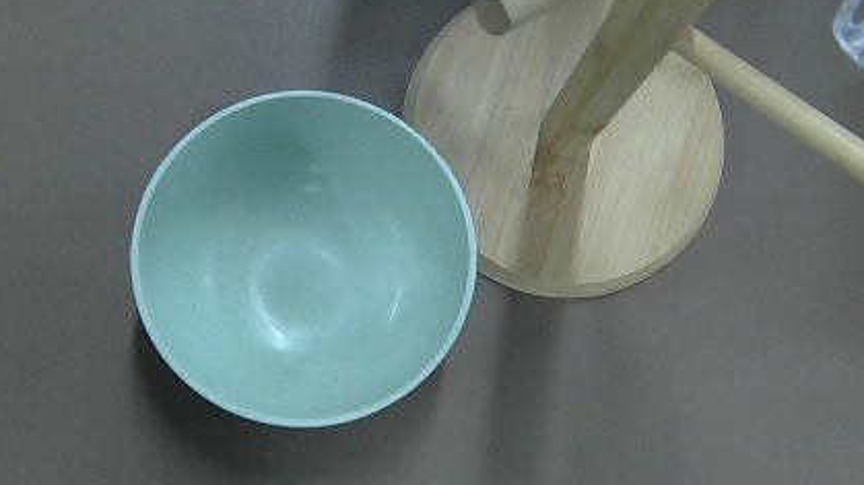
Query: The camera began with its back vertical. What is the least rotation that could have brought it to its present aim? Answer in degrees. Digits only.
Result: 76
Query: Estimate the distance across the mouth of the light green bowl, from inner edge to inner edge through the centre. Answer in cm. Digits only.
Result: 13
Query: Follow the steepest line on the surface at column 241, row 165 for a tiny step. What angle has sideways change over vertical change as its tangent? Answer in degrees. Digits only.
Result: 33
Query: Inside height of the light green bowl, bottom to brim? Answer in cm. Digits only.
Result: 5
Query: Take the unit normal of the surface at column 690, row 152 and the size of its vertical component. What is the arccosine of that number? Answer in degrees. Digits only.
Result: 3
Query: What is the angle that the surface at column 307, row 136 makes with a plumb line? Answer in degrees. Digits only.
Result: 34
